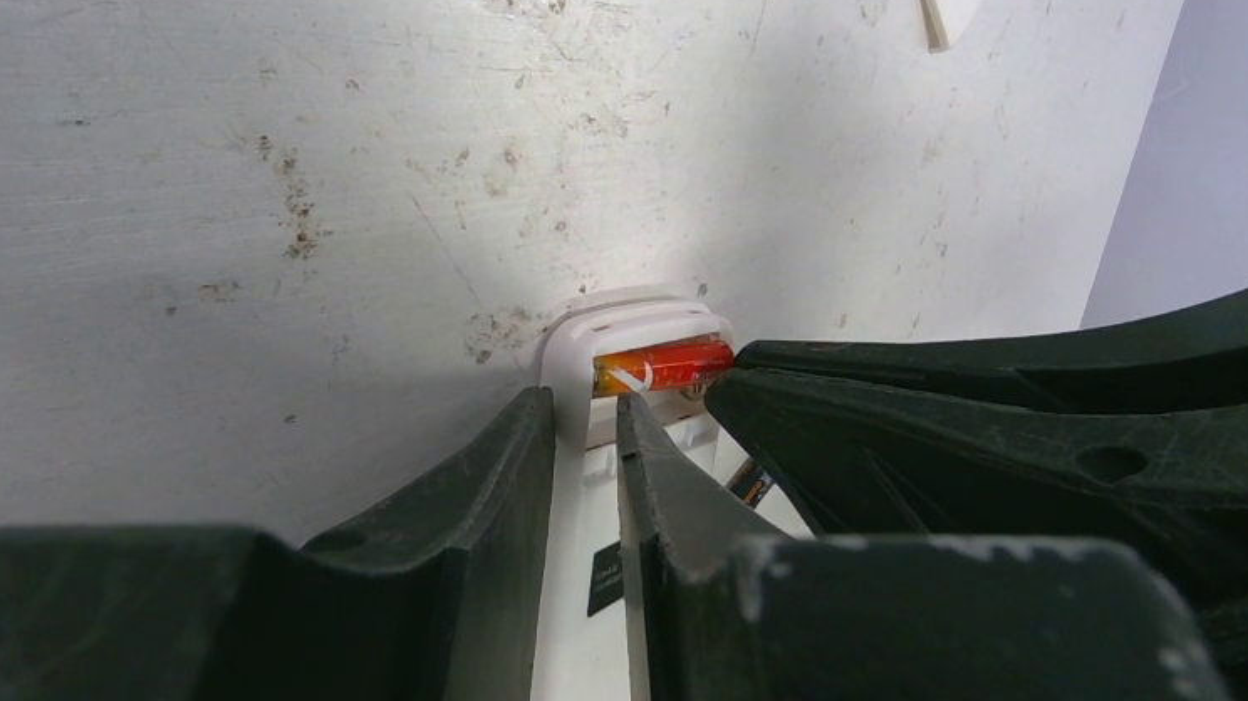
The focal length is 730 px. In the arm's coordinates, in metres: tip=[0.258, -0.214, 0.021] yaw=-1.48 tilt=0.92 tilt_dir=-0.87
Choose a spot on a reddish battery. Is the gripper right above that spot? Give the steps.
Reddish battery: at (670, 366)
Where the gripper would land: (566, 394)
Offset right in the picture ≈ 0.025 m
Offset up in the picture ≈ 0.000 m
Picture right, in the arm's axes = (cos(yaw), sin(yaw)) = (cos(-1.48), sin(-1.48)) = (0.091, -0.996)
Picture up, in the arm's axes = (-sin(yaw), cos(yaw)) = (0.996, 0.091)
Move = offset right * picture right + offset up * picture up = 0.025 * (0.091, -0.996) + 0.000 * (0.996, 0.091) = (0.002, -0.025) m
Goal = tip + move = (0.258, -0.214) + (0.002, -0.025) = (0.260, -0.239) m
Distance to move = sqrt(0.002^2 + (-0.025)^2) = 0.025 m
Lined up (within 0.02 m)? 0.025 >= 0.02, so no
